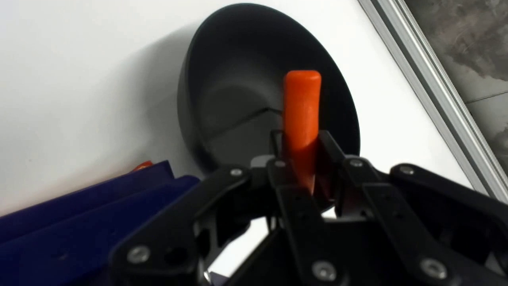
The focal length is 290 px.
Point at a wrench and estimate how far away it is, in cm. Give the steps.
Pixel: (302, 99)
Endpoints: (283, 129), (318, 130)
Apparent span = √((318 − 283)² + (130 − 129)²) = 35 px
Physical span ≈ 1.8 cm
Distance = focal length × physical span / apparent span = 290 × 1.8 / 35 = 14.9 cm
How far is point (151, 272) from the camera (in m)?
0.072
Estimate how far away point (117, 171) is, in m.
0.212
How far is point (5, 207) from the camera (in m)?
0.177
